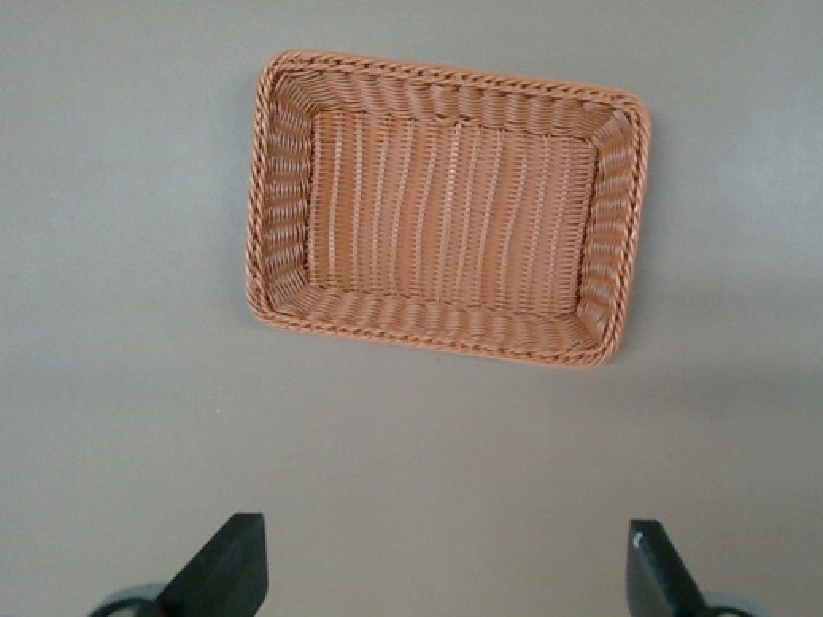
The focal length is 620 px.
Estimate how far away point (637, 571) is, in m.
0.138
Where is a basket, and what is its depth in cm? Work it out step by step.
Position in the image: (440, 209)
Opposite edges: (251, 182), (635, 234)
Size in pixels = √((635 - 251)² + (234 - 182)²) = 388 px
Physical size ≈ 34.6 cm
Distance from the camera = focal length × physical size / size in pixels = 620 × 34.6 / 388 = 55.3 cm
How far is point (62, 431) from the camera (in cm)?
65.0
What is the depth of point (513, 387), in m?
0.631
